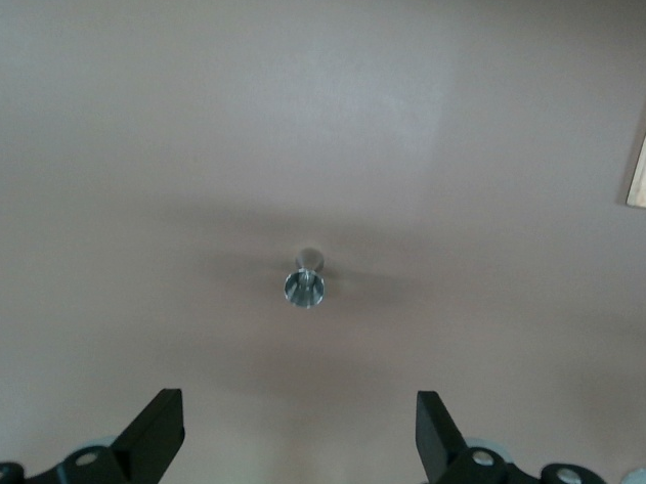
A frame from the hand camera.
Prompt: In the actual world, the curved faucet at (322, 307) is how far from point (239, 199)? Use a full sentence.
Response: I don't see a curved faucet.

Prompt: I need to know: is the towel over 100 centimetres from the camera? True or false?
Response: I can't see the towel here.

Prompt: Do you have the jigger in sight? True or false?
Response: true

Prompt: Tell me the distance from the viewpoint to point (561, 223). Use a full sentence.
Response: Looking through the camera, point (561, 223) is about 55.2 centimetres away.

